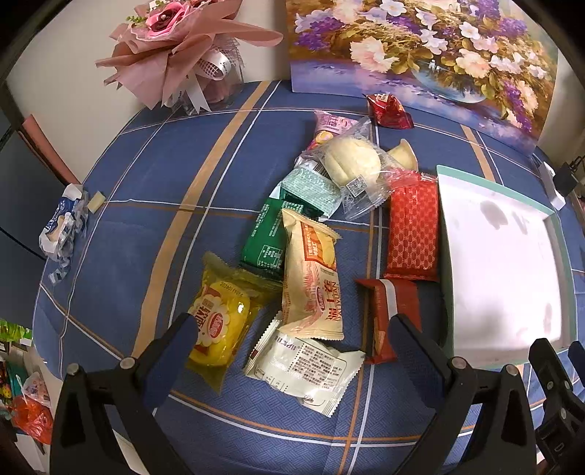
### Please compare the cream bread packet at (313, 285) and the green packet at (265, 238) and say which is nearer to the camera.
cream bread packet

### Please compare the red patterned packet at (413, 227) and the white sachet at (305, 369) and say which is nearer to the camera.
white sachet

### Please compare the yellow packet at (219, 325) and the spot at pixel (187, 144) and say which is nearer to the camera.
yellow packet at (219, 325)

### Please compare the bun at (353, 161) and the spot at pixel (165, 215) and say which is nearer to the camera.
bun at (353, 161)

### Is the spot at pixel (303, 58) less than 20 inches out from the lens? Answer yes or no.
yes

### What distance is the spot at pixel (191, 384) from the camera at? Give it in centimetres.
17.6

